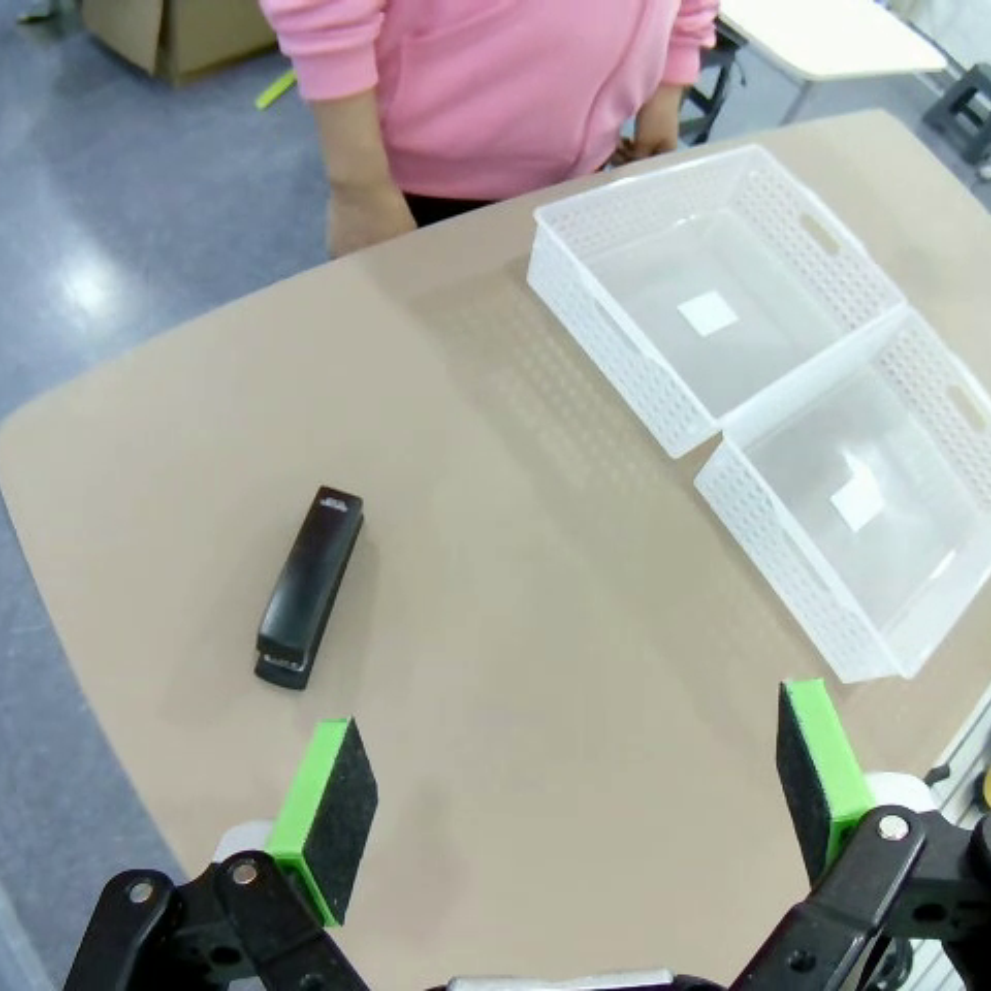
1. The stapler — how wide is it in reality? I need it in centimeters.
3.4
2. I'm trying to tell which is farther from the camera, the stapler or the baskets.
baskets
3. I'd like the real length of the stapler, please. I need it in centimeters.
11.9
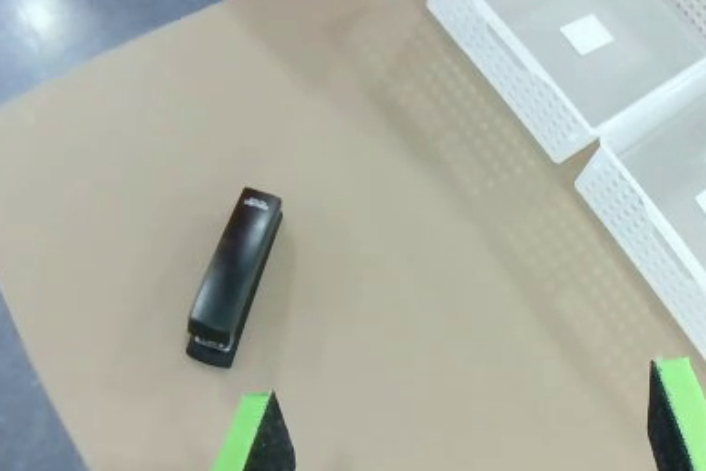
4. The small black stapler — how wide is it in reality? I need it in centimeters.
3.6
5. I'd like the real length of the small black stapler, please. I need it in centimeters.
12.2
